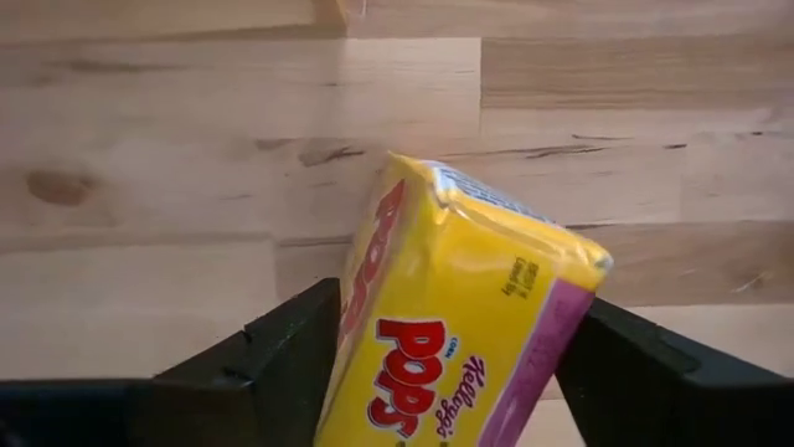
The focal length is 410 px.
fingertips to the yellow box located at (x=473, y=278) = 4 cm.
